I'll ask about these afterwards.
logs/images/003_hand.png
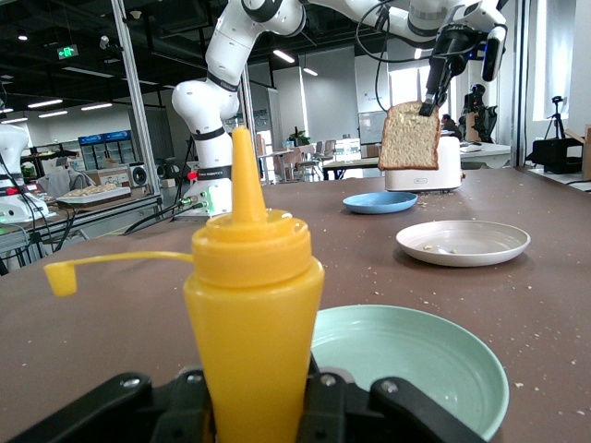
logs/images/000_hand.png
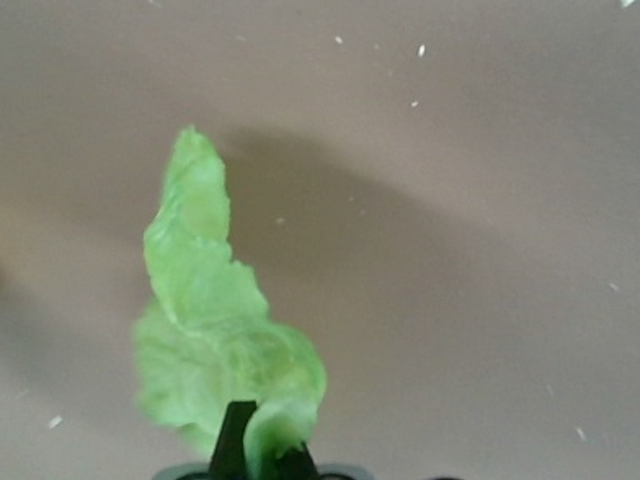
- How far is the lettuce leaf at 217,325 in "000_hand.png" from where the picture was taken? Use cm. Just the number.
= 16.7
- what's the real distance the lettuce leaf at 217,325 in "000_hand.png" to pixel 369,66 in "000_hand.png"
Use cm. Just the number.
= 8.3
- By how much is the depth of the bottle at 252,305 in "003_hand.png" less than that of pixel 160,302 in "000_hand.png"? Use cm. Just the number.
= 8.1
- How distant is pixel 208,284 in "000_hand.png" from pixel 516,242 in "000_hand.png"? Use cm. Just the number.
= 9.3
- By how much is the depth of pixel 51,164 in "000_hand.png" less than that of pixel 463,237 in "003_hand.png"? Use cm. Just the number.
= 40.1
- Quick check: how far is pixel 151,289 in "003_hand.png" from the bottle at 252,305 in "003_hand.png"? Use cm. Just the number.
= 51.9
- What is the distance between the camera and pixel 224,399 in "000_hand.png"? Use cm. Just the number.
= 16.2
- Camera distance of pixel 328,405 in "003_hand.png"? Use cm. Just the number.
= 10.2
